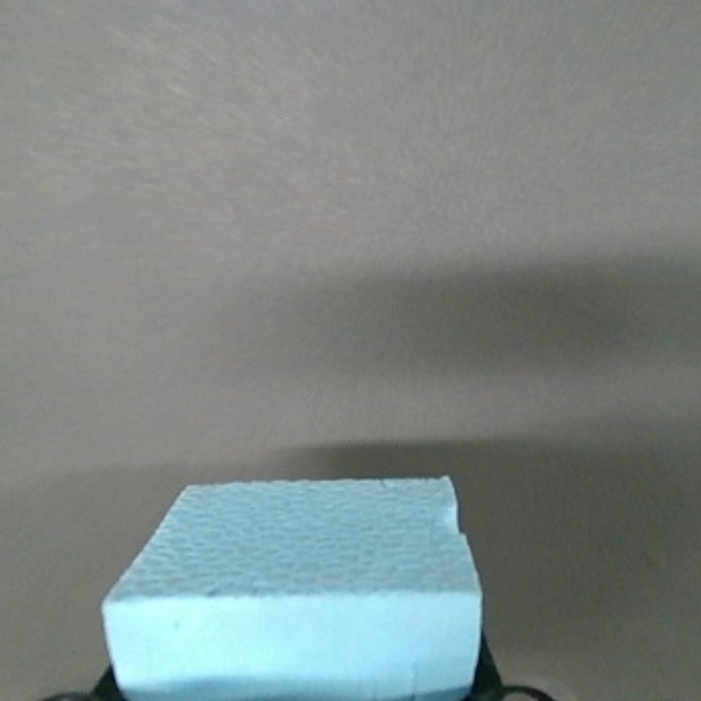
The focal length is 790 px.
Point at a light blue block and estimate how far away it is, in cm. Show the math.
Position in the image: (297, 621)
Edges: (115, 671), (472, 664)
Span in pixels = sqrt((472 - 115)**2 + (671 - 664)**2) = 357 px
Physical span ~ 5.4 cm
Distance = focal length * physical span / span in pixels = 790 * 5.4 / 357 = 11.9 cm
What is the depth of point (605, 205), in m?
0.201
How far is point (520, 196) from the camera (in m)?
0.202
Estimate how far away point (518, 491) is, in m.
0.218
